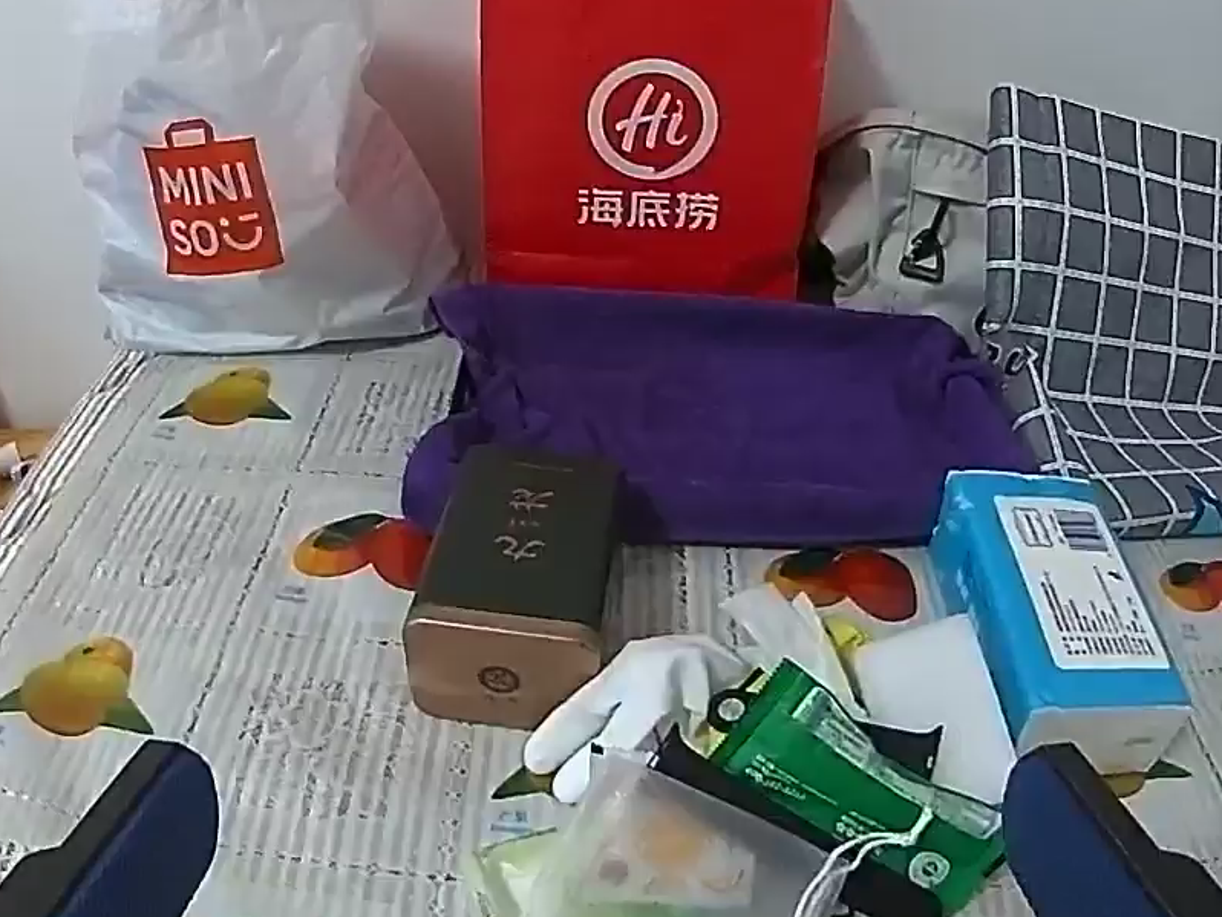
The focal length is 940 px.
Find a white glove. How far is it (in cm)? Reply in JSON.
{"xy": [666, 678], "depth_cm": 36.1}
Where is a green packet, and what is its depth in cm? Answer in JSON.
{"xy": [793, 741], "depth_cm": 33.0}
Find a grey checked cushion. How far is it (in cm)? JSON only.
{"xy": [1126, 236], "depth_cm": 58.3}
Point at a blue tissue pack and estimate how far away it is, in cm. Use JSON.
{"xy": [1031, 562], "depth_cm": 41.7}
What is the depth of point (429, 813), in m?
0.361
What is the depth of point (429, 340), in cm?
64.5
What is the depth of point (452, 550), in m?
0.397
